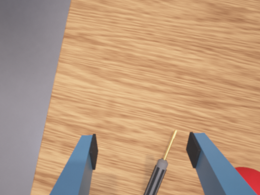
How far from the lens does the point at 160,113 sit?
22.2 centimetres

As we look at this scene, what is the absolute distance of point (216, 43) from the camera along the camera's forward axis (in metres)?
0.23

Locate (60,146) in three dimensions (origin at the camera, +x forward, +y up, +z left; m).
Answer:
(0.223, -0.062, 0.089)

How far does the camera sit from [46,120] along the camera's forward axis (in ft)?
0.74

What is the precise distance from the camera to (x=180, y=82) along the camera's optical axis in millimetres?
223

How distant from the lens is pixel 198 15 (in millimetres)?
227

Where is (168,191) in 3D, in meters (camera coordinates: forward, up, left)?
(0.217, -0.116, -0.046)

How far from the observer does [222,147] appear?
8.58 inches

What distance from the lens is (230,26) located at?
226mm

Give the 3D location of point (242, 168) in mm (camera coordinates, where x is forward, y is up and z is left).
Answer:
(189, -75, -118)

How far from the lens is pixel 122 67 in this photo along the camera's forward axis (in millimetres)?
226

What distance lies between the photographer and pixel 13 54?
914 mm
